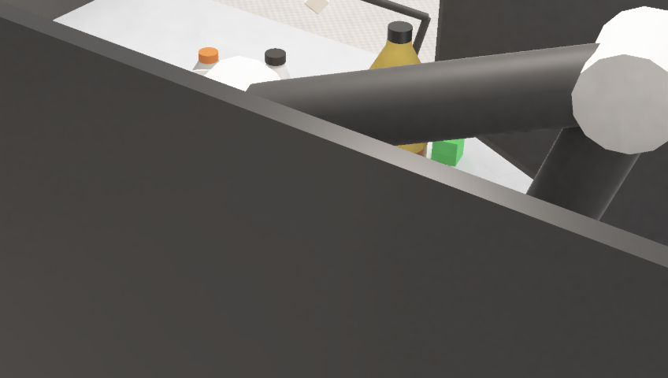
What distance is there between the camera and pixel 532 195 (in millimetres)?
1076

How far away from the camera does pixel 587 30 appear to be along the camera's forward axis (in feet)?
4.389

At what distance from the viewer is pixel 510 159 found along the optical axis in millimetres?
1531

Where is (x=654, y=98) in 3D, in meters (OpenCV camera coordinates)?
(0.257, -0.073, 0.949)

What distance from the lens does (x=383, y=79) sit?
3.328 ft

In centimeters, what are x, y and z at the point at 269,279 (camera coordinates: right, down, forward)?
(-4.8, 6.7, 88.1)

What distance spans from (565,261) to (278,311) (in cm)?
25.8

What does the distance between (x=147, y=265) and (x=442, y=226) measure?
0.302 m

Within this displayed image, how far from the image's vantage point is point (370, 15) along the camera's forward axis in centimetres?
358.6

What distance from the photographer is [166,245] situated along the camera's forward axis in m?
0.934

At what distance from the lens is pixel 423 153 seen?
1482 millimetres

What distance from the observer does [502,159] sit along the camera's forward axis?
175.5cm

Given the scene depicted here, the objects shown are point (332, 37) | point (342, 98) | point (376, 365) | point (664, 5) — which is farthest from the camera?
point (332, 37)

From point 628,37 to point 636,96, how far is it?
0.051 m

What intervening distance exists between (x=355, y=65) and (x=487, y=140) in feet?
1.576

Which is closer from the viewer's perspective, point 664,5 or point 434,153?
point 664,5

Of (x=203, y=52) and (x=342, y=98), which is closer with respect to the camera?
(x=342, y=98)

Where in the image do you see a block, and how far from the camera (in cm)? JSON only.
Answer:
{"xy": [447, 151], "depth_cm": 172.6}
